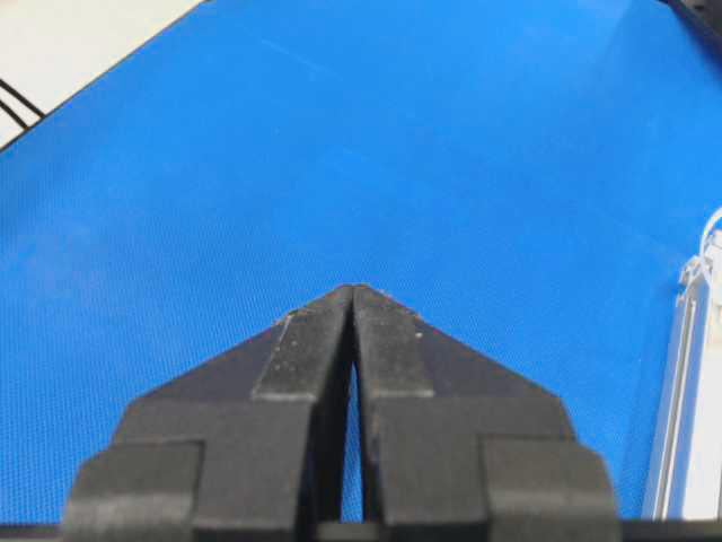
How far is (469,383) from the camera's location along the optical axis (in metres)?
0.09

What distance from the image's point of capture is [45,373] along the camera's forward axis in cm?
23.9

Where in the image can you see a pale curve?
(709, 241)

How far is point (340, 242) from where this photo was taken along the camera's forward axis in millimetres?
304

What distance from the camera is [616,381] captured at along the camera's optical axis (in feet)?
0.94

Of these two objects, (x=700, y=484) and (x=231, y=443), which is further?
(x=700, y=484)

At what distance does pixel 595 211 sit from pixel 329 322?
259 mm

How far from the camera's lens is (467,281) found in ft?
1.00

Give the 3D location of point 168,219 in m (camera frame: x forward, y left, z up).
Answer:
(0.294, 0.075, 0.025)

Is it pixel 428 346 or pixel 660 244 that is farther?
pixel 660 244

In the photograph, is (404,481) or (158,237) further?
(158,237)

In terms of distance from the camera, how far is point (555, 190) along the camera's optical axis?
35.6 cm

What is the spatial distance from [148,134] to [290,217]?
0.249 ft

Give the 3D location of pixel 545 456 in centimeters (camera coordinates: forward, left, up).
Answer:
(7.3, -1.9, -1.8)

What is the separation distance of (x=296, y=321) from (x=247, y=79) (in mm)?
266

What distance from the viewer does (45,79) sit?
33.7 cm

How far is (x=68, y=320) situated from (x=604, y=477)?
221 mm

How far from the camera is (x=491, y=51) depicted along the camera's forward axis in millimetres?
430
